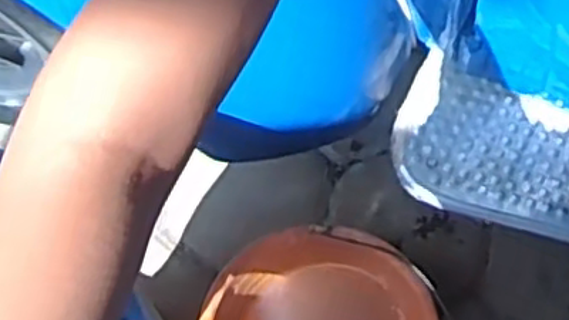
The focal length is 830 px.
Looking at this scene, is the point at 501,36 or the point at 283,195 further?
the point at 283,195

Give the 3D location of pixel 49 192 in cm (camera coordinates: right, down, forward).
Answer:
(-8.8, 1.2, 32.8)

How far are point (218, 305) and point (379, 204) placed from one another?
26.4 cm

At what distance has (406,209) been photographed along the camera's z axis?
1.05 meters

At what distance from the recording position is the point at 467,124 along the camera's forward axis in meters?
0.86

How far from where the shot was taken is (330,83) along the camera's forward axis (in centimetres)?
81.8

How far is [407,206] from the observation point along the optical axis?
1052 mm

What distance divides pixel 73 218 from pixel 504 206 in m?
0.59

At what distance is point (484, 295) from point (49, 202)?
77.5 cm

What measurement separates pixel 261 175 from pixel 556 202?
0.40 m

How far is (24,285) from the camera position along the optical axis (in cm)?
31.2

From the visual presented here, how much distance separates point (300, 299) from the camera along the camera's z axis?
0.98m

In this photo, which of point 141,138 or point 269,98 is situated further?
point 269,98

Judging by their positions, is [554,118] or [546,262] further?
[546,262]

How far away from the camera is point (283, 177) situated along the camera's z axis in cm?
108.4

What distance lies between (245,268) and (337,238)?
0.11 meters

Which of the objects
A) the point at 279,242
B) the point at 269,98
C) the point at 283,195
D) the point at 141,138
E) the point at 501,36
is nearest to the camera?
the point at 141,138

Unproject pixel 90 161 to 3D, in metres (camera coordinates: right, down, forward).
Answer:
(-0.074, 0.001, 0.334)

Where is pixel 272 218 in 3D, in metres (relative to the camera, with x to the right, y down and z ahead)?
(-0.014, 0.075, 1.083)

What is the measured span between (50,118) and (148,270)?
0.75 m

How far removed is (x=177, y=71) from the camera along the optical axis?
0.35 m

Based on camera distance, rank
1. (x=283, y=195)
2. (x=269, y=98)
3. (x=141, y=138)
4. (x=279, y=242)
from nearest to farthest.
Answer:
(x=141, y=138) < (x=269, y=98) < (x=279, y=242) < (x=283, y=195)

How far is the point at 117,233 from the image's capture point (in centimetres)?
33.5
